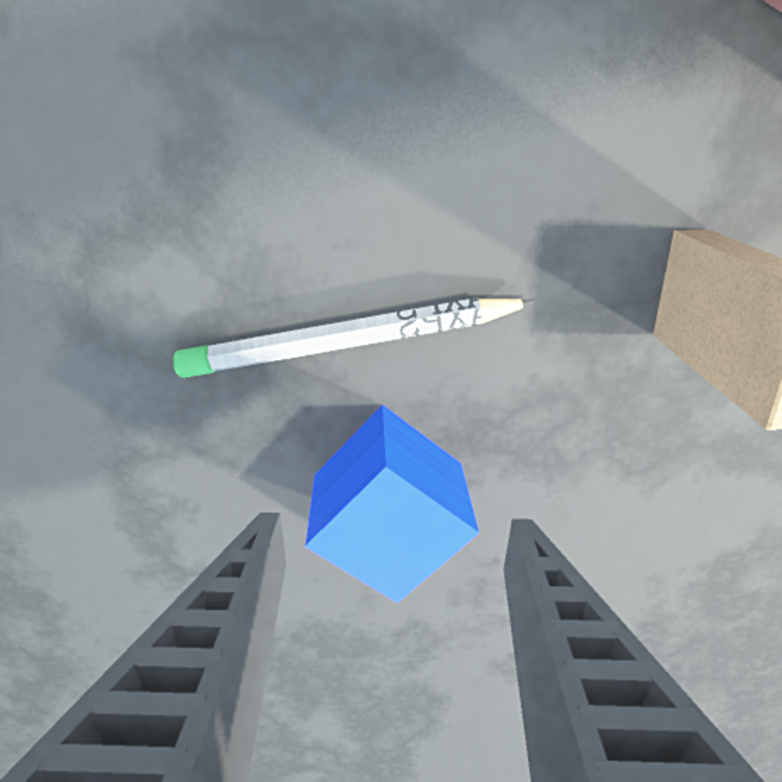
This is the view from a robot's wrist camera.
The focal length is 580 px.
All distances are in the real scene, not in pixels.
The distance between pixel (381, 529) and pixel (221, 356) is 3.2 inches.
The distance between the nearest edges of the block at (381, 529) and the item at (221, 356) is 1.1 inches.
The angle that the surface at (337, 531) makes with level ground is 0°.
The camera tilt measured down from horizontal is 63°.
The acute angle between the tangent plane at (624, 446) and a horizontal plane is 0°.
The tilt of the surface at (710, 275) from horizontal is 90°.
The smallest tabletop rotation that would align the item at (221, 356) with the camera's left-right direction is 10°.
